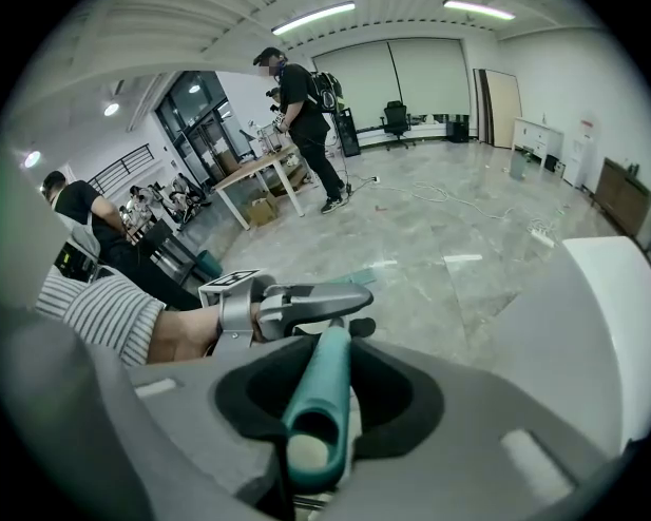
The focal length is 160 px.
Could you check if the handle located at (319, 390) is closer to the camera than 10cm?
Yes.
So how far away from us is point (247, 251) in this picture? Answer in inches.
About 69.5in.
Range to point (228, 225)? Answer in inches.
About 83.7in.
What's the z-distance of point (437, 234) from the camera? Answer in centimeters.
About 104.9cm.
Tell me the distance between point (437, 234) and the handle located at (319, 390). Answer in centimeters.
About 132.6cm.
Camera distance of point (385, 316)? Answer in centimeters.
About 80.7cm.
